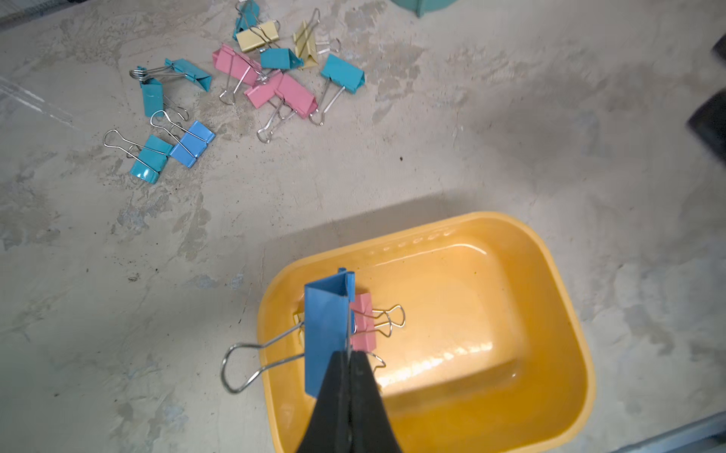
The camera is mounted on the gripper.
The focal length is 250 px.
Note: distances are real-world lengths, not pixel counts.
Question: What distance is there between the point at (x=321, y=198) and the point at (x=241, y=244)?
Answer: 10.2 centimeters

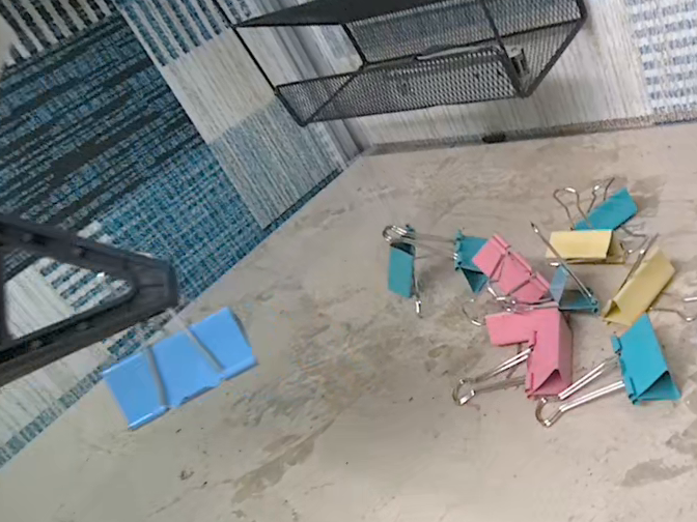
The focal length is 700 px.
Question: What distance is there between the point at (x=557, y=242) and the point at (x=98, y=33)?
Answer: 54.7 centimeters

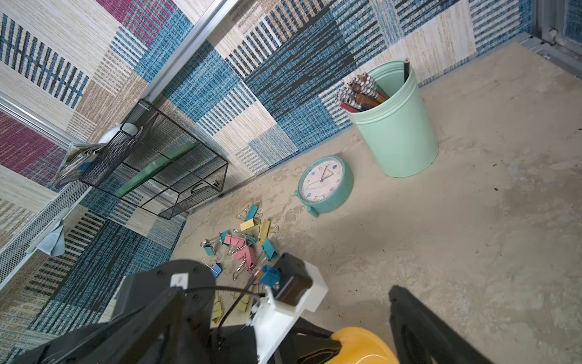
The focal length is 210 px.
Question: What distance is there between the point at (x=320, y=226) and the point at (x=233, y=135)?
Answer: 40.4 centimeters

